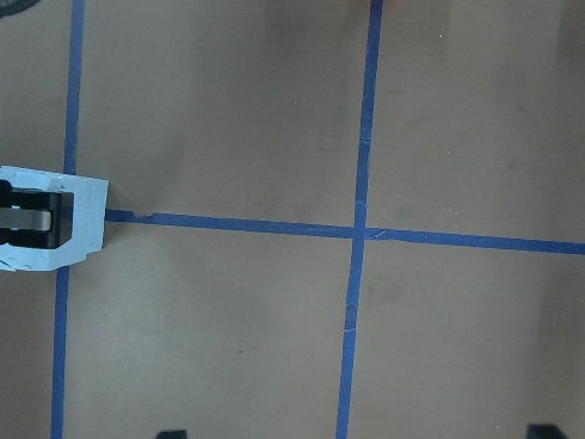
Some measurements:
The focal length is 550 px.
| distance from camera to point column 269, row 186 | 46.8 centimeters |
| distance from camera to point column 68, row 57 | 46.4 centimeters |
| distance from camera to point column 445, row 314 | 47.1 centimeters |
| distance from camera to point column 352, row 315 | 47.2 centimeters |
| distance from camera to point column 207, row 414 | 47.6 centimeters |
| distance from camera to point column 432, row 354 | 47.3 centimeters |
